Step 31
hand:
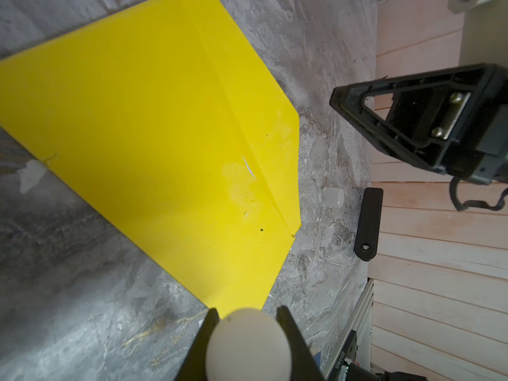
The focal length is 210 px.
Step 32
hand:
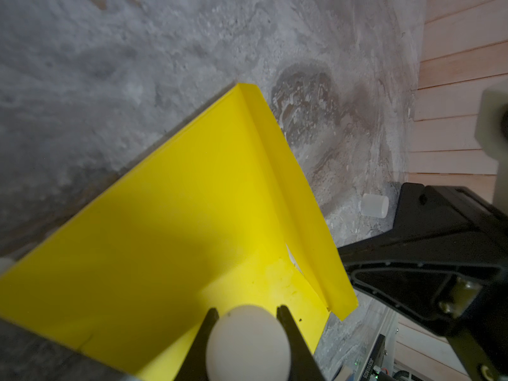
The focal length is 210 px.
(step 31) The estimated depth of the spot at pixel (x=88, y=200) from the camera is four inches.
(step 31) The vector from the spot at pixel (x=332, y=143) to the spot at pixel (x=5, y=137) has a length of thirteen inches.
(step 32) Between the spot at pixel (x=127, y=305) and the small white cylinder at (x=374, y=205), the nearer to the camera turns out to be the spot at pixel (x=127, y=305).
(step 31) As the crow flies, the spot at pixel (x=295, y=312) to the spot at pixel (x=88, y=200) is ten inches.
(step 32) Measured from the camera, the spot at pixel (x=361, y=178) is ten inches away.
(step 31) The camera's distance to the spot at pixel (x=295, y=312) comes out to ten inches.
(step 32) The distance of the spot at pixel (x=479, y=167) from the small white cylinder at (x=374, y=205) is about seventeen inches.
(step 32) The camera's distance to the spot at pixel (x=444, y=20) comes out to nineteen inches.
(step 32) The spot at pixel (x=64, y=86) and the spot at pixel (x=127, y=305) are three inches apart.
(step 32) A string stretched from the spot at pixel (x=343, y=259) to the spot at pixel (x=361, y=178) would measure six inches.
